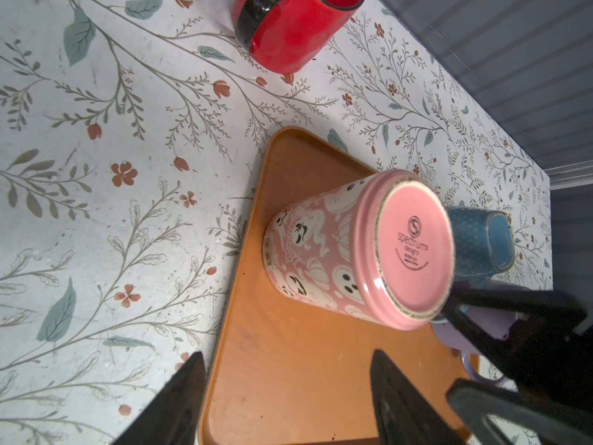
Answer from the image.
Which object, the spot at pixel (439, 271) or the lilac mug at (445, 339), has more distance to the camera?
The lilac mug at (445, 339)
Is the blue mug at (481, 243) nearer to the point the photo was taken from than the spot at pixel (308, 247)? Reply YES or NO.
NO
Depth of the spot at pixel (93, 323) from the viewer (mm)?
155 mm
Quick one: the spot at pixel (104, 20) nearer the lens than the spot at pixel (551, 135)? Reply YES or NO.
YES
What's the distance to the spot at pixel (394, 322) from the camera position (mm)?
133 mm
What's the depth of the spot at pixel (10, 232) in this frame (mm)?
139 mm
